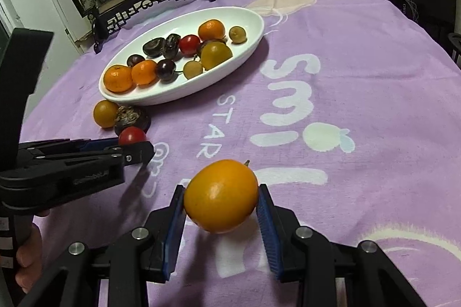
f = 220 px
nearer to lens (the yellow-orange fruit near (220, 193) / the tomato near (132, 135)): the yellow-orange fruit
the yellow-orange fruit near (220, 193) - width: 0.039 m
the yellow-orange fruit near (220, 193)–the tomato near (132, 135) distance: 0.129 m
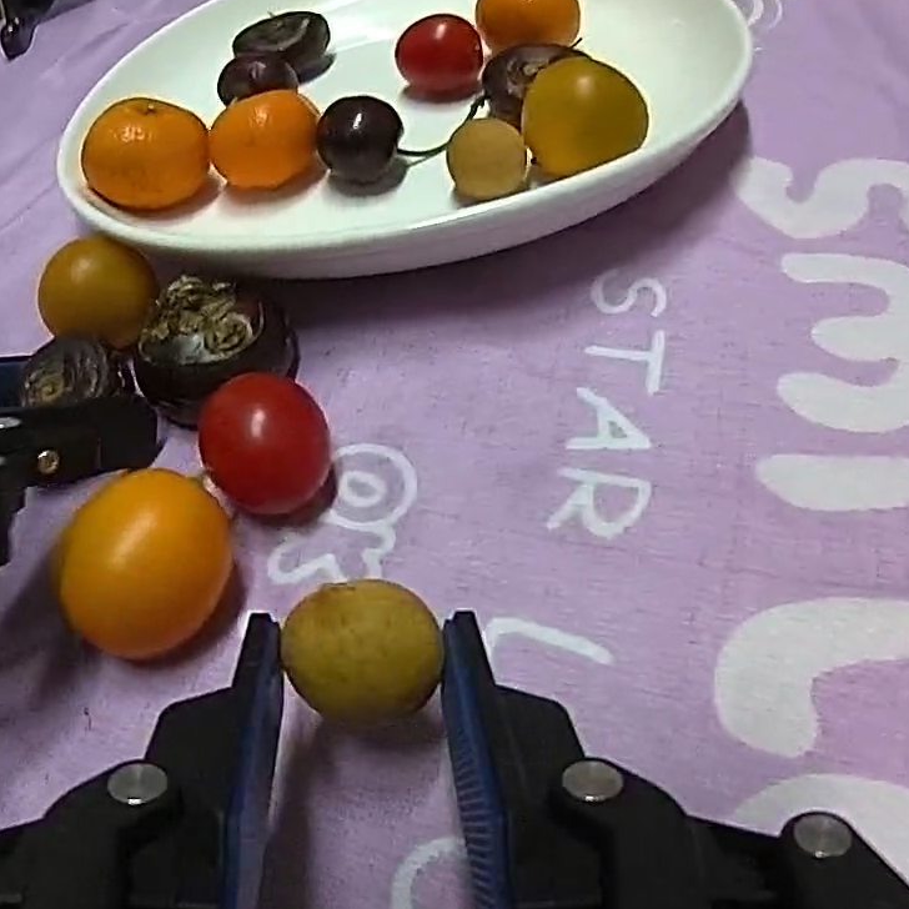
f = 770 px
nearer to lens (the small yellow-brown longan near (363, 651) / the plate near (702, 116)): the small yellow-brown longan
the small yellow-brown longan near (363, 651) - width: 0.023 m
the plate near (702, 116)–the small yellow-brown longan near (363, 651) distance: 0.163 m
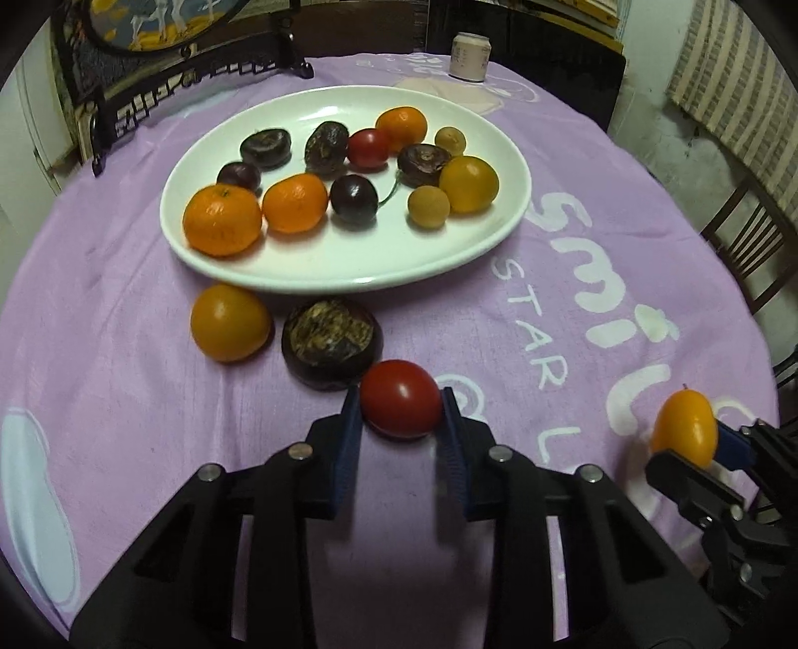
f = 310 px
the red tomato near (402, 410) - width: 0.030 m
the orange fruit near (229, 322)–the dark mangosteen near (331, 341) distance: 0.044 m
